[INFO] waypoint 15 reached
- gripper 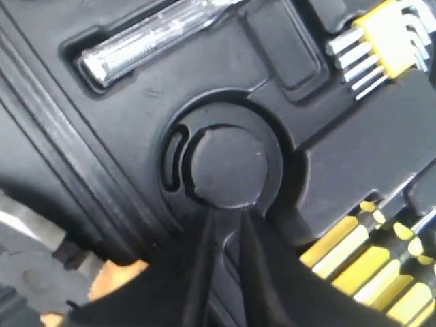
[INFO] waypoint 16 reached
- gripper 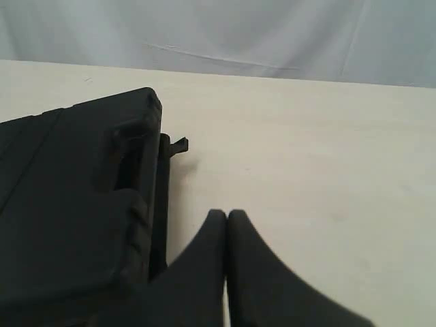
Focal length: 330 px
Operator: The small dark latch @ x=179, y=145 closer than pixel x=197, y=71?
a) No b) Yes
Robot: b)
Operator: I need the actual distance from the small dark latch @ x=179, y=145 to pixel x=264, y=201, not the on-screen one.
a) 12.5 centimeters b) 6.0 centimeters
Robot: a)
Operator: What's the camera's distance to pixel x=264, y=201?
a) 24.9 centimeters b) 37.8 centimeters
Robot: b)
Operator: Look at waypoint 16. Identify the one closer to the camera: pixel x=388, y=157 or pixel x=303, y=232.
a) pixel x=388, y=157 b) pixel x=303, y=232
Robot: b)
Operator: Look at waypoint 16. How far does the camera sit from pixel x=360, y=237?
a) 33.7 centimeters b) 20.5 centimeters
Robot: a)
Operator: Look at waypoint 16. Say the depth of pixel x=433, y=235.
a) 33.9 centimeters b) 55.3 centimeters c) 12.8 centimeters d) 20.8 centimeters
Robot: a)
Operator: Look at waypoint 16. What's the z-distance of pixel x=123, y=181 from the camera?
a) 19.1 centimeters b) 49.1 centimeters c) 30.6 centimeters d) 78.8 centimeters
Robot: c)
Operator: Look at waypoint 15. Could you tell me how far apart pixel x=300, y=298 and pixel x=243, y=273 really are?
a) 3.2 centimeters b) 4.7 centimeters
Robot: b)
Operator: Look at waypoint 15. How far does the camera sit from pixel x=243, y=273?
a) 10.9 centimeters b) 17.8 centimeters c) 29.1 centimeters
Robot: a)
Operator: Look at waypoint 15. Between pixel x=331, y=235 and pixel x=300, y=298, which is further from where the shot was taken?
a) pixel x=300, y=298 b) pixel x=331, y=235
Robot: b)
